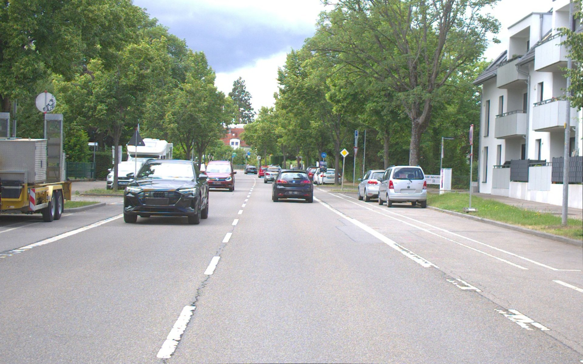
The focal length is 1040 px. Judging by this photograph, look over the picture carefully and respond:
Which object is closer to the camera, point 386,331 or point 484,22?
point 386,331

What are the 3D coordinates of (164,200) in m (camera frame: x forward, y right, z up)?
(26.66, -3.21, -0.58)

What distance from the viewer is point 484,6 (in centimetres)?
5190

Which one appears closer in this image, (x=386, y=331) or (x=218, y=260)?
(x=386, y=331)

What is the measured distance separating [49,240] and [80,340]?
11488mm

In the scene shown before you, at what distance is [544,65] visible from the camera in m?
52.7

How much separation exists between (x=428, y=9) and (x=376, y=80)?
12.9m

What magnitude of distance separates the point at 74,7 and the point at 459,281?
21.1m

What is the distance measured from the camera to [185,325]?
10.0m

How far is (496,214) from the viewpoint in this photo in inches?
1287

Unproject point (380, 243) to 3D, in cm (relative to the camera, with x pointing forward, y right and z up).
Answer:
(2155, 189, -133)

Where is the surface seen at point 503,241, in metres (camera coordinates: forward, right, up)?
(22.88, 4.71, -1.39)

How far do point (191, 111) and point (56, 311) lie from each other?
6197 centimetres

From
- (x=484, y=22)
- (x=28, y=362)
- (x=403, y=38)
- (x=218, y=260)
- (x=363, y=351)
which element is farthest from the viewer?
(x=403, y=38)

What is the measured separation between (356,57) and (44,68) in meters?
23.9

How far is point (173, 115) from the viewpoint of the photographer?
72.4m

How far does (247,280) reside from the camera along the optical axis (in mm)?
13970

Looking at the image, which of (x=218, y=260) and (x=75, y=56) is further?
(x=75, y=56)

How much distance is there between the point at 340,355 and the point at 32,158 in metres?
16.9

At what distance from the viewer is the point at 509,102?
2380 inches

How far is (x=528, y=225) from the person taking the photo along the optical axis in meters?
27.5

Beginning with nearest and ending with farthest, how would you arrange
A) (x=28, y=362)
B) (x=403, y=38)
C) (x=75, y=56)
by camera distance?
(x=28, y=362), (x=75, y=56), (x=403, y=38)

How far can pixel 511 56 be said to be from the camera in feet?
209
